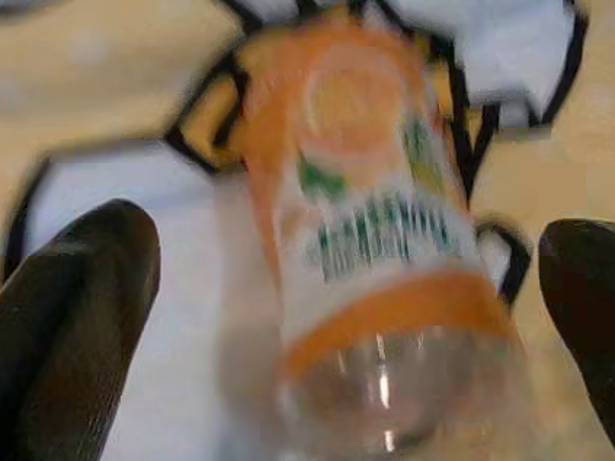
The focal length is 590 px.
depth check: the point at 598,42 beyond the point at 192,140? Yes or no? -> yes
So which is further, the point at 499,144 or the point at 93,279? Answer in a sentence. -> Checking the point at 499,144 against the point at 93,279, the farther from the camera turns out to be the point at 499,144.
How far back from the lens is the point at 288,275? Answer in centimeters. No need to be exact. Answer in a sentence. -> In camera coordinates, the point at 288,275 has a depth of 13 centimeters.
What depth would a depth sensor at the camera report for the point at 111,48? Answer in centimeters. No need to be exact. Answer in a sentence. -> Relative to the camera, the point at 111,48 sits at a depth of 18 centimeters.
